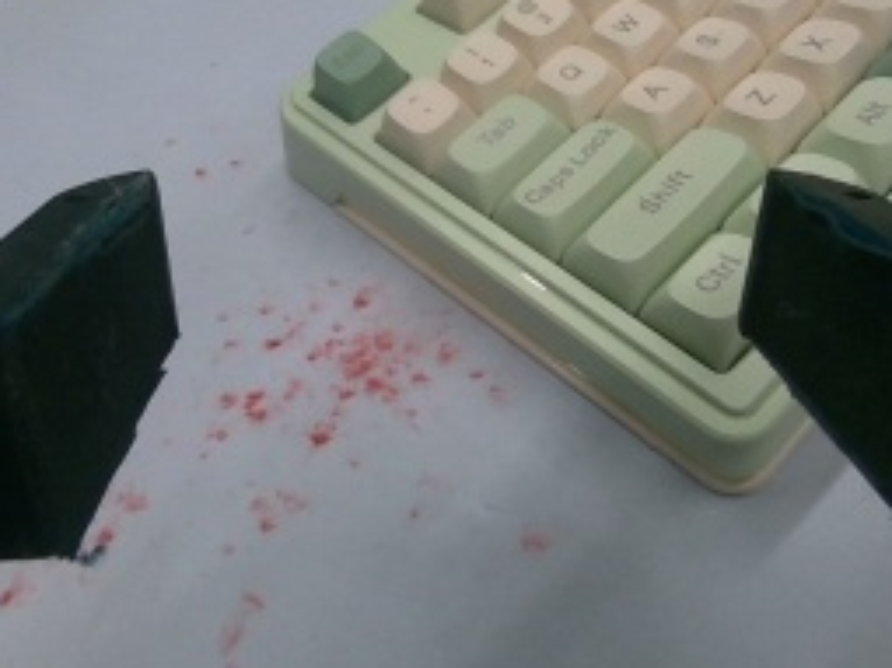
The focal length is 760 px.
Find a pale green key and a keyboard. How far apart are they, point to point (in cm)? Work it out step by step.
Pale green key: at (680, 201), depth ≈ 14.1 cm
Keyboard: at (848, 12), depth ≈ 15.9 cm
Gap across the image ≈ 5.9 cm
Depth gap = 15.9 - 14.1 = 1.8 cm
Total distance = √(gap across the image² + depth gap²) = √(5.9² + 1.8²) = 6.2 cm
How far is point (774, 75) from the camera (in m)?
0.153
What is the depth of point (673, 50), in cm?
16.6
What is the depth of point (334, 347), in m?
0.182
